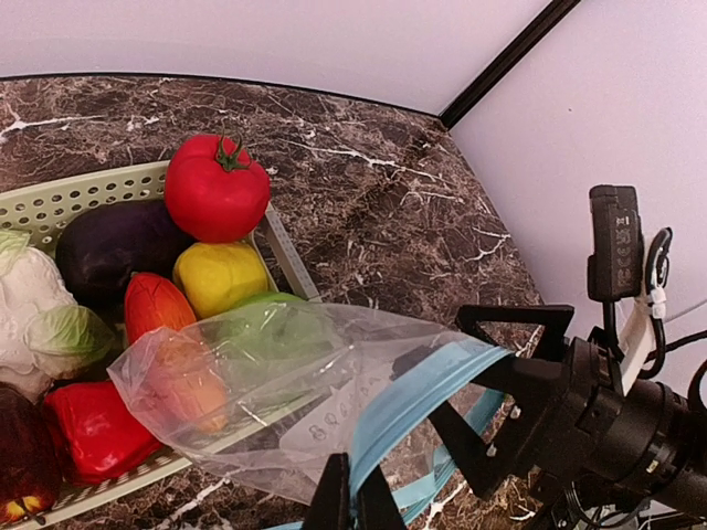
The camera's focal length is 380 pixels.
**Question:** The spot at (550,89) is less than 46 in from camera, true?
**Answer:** Yep.

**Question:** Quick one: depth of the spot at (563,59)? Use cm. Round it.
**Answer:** Approx. 59 cm.

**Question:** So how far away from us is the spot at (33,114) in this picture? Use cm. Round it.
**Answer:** Approx. 30 cm.

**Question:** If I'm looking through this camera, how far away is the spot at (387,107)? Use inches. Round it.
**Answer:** Approx. 26 in.

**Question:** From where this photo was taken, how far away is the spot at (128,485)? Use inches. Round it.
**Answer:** Approx. 6 in.

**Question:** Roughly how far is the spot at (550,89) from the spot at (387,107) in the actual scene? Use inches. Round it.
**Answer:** Approx. 13 in.

